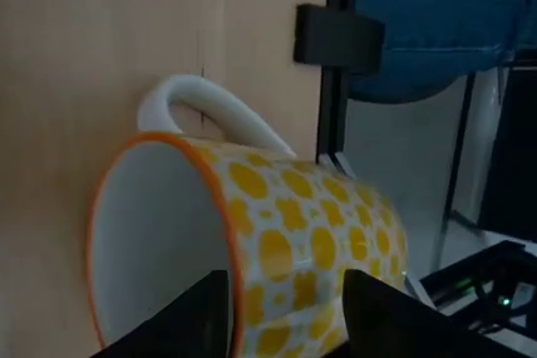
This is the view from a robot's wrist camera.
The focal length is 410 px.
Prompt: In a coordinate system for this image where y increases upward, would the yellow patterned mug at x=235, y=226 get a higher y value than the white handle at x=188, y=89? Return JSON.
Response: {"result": "no"}

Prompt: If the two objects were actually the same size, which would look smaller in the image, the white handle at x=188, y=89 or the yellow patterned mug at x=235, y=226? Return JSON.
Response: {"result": "the white handle"}

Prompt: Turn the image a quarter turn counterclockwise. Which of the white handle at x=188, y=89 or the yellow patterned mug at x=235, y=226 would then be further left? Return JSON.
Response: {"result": "the white handle"}

